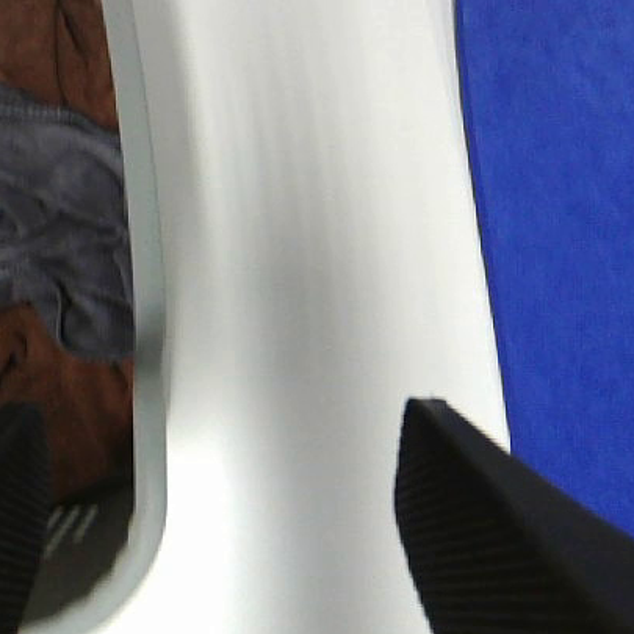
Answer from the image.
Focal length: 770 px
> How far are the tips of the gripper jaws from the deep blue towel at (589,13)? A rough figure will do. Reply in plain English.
The separation between the fingertips and the deep blue towel at (589,13) measures 41 cm.
